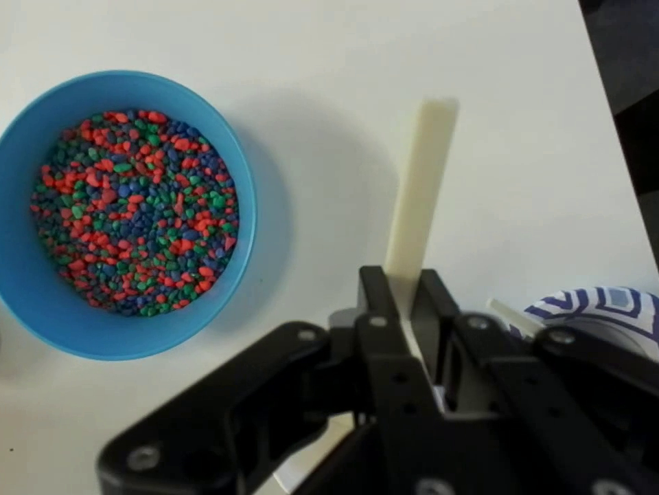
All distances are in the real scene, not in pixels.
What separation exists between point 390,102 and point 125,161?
19.1cm

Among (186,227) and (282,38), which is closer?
(186,227)

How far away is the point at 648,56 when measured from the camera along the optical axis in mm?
1200

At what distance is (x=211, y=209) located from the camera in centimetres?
34.3

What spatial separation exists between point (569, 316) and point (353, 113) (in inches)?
7.88

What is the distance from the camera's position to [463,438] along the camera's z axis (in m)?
0.09

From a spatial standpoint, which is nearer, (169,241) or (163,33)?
(169,241)

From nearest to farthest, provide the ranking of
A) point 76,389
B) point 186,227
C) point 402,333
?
point 402,333
point 186,227
point 76,389

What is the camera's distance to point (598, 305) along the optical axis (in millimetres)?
324

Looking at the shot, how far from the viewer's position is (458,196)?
36.0 cm

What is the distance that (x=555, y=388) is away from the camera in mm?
97

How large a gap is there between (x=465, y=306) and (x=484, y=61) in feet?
0.57

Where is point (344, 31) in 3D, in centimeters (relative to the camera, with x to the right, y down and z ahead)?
(1.0, -15.8, 37.0)

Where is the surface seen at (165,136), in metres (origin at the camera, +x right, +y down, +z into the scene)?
(-0.114, -0.077, 0.343)

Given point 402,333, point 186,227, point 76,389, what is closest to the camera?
point 402,333

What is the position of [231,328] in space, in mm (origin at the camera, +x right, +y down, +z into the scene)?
(-72, 59, 363)

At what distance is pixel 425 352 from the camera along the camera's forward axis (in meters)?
0.15

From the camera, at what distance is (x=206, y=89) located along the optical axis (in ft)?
1.23

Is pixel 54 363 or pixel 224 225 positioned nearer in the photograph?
pixel 224 225

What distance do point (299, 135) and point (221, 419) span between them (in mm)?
300

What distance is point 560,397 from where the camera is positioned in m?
0.10

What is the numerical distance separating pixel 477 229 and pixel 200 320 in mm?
199

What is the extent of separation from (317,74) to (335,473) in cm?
33.1
